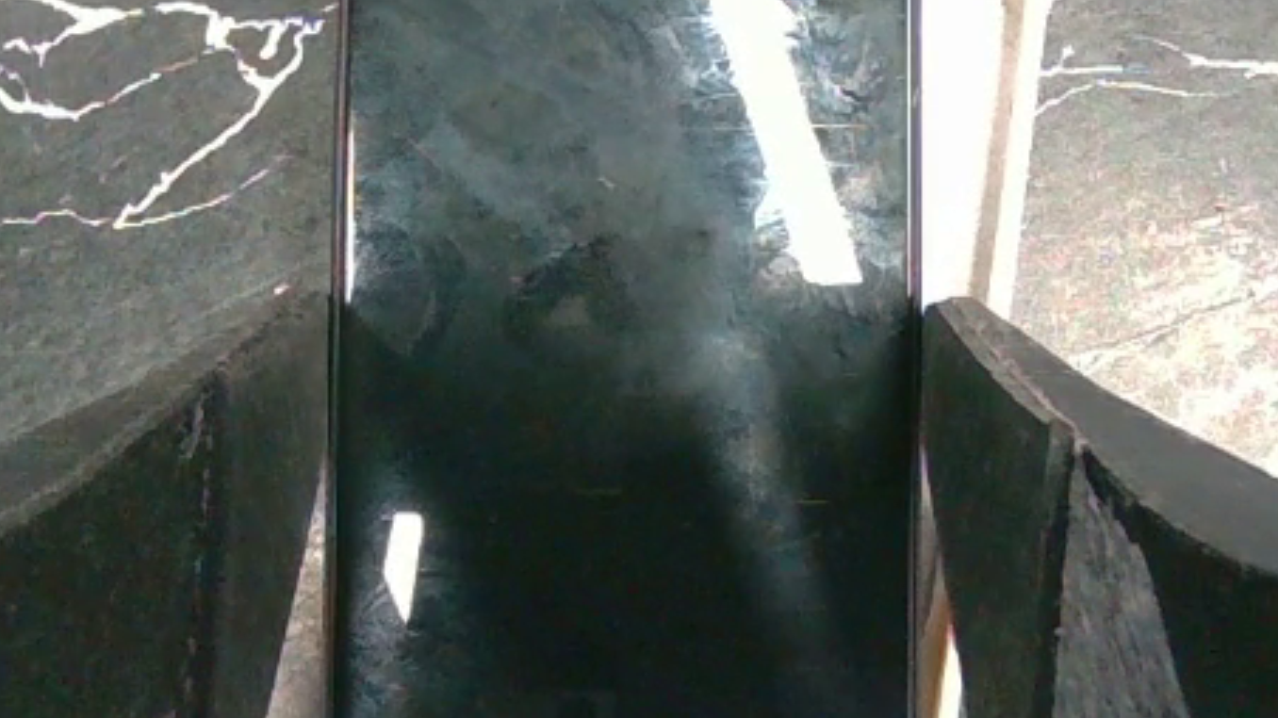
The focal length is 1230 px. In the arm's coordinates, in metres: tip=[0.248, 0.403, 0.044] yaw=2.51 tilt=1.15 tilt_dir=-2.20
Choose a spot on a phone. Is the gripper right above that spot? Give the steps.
Phone: at (626, 326)
Where the gripper would land: (627, 321)
Gap right in the picture ≈ 0.000 m
Gap up in the picture ≈ -0.001 m
Picture right, in the arm's axes = (cos(yaw), sin(yaw)) = (cos(2.51), sin(2.51)) = (-0.807, 0.590)
Picture up, in the arm's axes = (-sin(yaw), cos(yaw)) = (-0.590, -0.807)
Move = gap right * picture right + gap up * picture up = 0.000 * (-0.807, 0.590) + (-0.001) * (-0.590, -0.807) = (0.001, 0.001) m
Target = tip + move = (0.248, 0.403) + (0.001, 0.001) = (0.249, 0.404) m
Length of the move = sqrt(0.001^2 + 0.001^2) = 0.001 m
Lined up (within 0.02 m)? 0.001 < 0.02, so yes
